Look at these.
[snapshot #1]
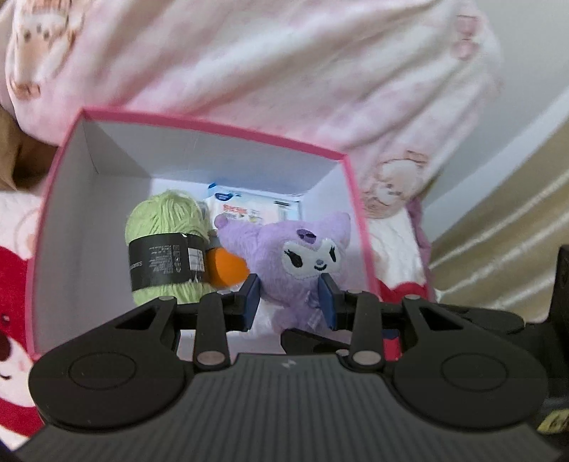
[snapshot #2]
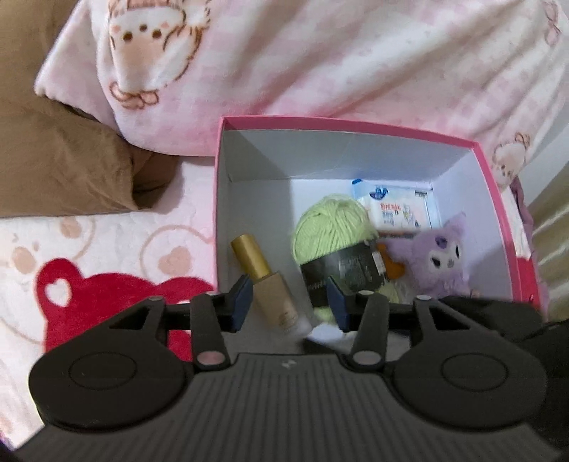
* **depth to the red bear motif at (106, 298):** 22.1 centimetres
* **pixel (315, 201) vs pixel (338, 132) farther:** pixel (315, 201)
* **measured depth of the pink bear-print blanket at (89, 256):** 22.9 centimetres
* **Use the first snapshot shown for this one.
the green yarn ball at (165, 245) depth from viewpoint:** 20.0 centimetres
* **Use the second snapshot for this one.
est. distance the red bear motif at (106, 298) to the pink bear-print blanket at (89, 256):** 5.2 centimetres
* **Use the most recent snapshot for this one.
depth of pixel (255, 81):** 19.9 centimetres
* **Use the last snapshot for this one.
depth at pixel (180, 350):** 22.1 centimetres
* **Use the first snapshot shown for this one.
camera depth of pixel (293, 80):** 24.4 centimetres
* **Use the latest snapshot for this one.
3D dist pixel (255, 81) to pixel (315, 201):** 15.1 centimetres
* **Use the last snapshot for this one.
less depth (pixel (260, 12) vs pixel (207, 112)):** pixel (260, 12)
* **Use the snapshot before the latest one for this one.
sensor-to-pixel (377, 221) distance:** 43.7 centimetres
